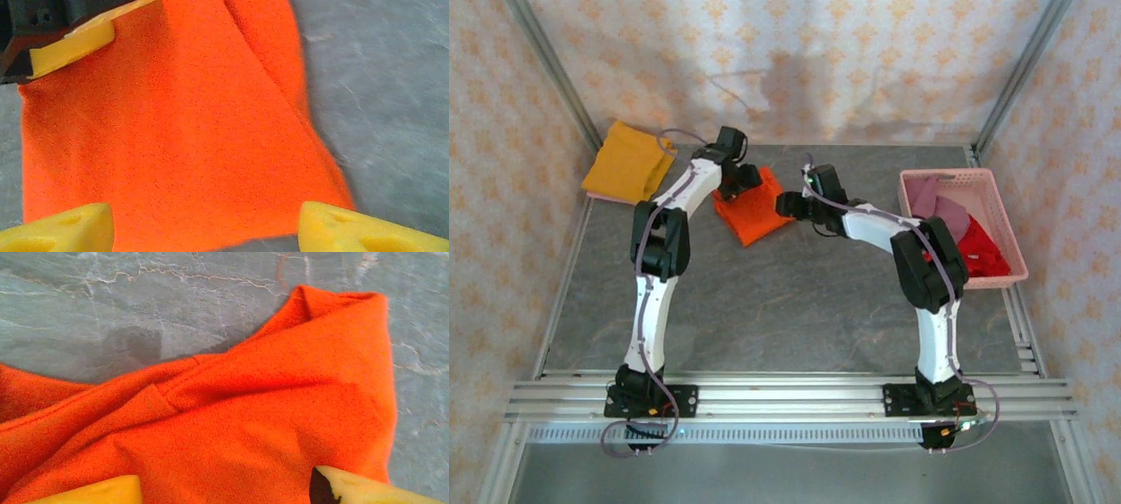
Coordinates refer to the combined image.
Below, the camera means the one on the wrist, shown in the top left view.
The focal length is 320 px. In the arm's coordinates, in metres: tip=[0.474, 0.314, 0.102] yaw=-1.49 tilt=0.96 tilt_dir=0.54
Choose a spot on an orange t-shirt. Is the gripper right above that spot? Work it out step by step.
Orange t-shirt: pixel (185, 149)
Spot straight below the gripper: (284, 218)
Error right in the picture ≈ -0.052 m
Error up in the picture ≈ 0.036 m
Picture right, in the arm's axes = (cos(yaw), sin(yaw)) = (cos(-1.49), sin(-1.49)) = (0.081, -0.997)
Picture up, in the arm's axes = (-sin(yaw), cos(yaw)) = (0.997, 0.081)
Move = error right × picture right + error up × picture up = -0.052 × (0.081, -0.997) + 0.036 × (0.997, 0.081) = (0.032, 0.055) m
Target = tip + move = (0.474, 0.314) + (0.032, 0.055) = (0.506, 0.369) m
Distance to move = √(0.032² + 0.055²) = 0.064 m
Lined up (within 0.02 m)? 0.064 ≥ 0.02, so no
